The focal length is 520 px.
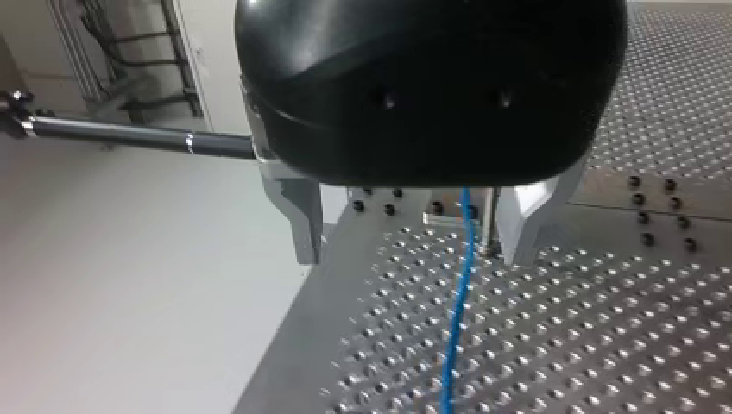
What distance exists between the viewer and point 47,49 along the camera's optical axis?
91.09 inches

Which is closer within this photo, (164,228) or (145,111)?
(164,228)

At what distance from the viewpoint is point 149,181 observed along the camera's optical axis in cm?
190.8

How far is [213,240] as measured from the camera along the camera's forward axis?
161.2 centimetres

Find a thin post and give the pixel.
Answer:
(491, 221)

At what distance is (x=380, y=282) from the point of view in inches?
15.77

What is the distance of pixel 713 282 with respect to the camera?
15.00 inches

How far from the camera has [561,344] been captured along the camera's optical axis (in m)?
0.342

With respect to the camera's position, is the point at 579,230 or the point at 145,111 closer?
the point at 579,230

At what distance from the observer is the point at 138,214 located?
1.748 metres

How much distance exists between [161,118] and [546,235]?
2176mm

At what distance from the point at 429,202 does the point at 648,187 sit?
0.204m

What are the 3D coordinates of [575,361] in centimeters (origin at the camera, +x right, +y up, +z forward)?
(12.9, -8.8, 33.4)

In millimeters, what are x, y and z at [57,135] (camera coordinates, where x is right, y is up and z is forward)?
(-435, 122, 729)

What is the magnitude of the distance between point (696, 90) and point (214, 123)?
5.573 ft

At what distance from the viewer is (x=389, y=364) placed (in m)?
0.338

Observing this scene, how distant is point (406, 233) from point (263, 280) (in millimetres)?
1081

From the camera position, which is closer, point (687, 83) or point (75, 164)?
point (687, 83)
